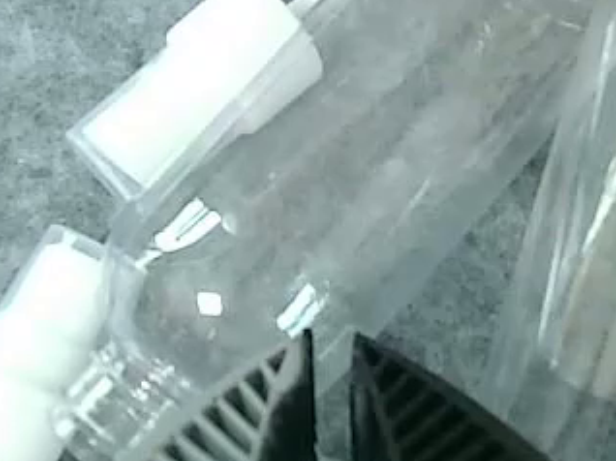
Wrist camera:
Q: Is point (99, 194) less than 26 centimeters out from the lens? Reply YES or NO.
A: YES
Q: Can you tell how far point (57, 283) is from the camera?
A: Close to 14.9 centimeters.
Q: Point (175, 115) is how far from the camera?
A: Depth: 15.6 centimeters.
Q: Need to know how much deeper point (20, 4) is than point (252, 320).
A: I'd say 4.1 centimeters.
